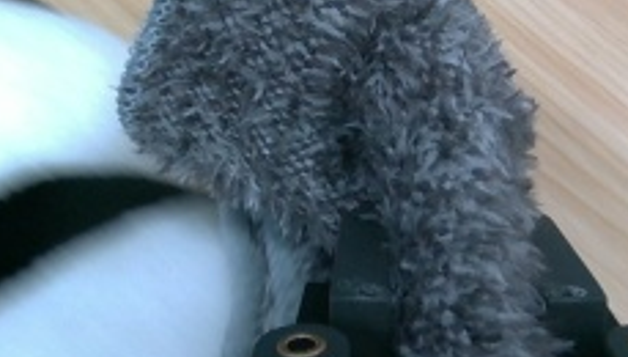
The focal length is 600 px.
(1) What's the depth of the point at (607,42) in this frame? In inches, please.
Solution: 10.4 inches
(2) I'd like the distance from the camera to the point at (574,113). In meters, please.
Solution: 0.249 meters
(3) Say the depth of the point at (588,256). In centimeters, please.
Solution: 22.1 centimeters
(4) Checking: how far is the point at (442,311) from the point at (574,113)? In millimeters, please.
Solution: 205 millimeters
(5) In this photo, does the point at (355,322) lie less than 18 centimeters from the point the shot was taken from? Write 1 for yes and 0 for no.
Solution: 1
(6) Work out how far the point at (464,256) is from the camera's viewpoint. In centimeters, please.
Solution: 7.6 centimeters
